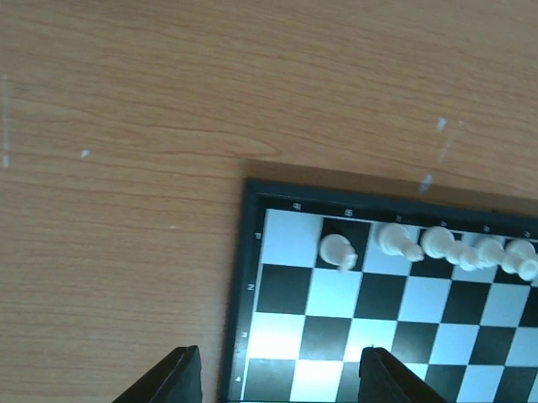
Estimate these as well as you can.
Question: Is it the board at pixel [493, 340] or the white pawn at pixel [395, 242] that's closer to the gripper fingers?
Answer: white pawn

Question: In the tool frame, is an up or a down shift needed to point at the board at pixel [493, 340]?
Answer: down

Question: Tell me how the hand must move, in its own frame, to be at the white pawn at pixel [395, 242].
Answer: right: 6.6 cm; down: 2.5 cm; forward: 12.5 cm

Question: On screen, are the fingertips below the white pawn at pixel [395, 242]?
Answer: yes

